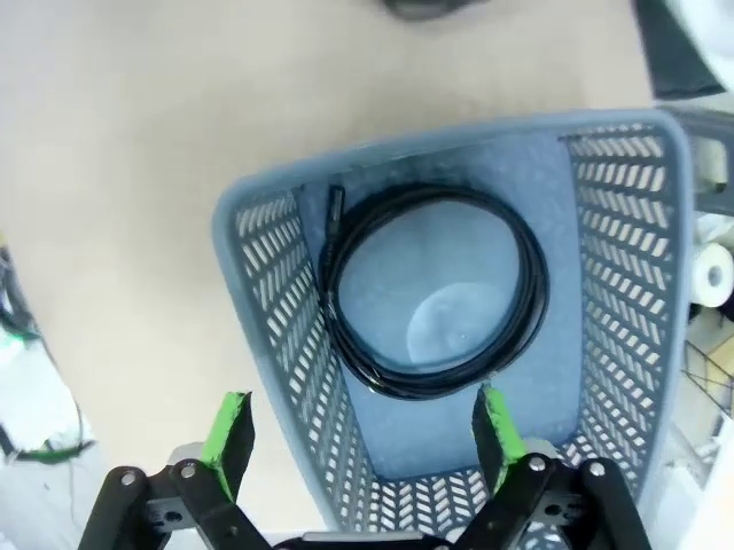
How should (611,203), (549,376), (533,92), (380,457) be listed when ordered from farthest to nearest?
(380,457) > (549,376) > (533,92) > (611,203)

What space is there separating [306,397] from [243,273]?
8.6 cm

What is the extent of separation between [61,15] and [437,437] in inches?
19.74

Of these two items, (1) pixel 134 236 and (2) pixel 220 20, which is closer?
(2) pixel 220 20

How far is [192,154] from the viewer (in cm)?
27.3

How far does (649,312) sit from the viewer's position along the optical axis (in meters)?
0.204

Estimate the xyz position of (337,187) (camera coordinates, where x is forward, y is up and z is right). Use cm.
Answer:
(27.3, 6.5, -2.2)

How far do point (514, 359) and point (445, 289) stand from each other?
81 millimetres

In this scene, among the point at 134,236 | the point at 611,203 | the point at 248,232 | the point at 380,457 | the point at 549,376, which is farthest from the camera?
the point at 380,457

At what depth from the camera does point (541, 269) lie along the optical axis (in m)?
0.289

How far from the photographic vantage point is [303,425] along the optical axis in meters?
0.210

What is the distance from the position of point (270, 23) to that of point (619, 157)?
0.240m

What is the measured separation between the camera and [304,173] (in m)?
0.159

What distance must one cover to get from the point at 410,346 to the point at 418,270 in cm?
6.1

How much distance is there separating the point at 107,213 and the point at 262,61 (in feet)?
0.568

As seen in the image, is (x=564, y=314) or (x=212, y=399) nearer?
(x=564, y=314)

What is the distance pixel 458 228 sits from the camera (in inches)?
11.28

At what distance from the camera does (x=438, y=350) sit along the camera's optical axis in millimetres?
319

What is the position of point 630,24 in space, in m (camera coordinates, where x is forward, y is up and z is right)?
(0.229, 0.199, 0.199)

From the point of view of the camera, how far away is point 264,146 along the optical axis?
10.70 inches

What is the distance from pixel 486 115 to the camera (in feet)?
0.859

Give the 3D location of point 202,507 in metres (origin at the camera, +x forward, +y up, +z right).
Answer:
(0.077, -0.049, -0.037)

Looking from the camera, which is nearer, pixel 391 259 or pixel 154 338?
pixel 391 259
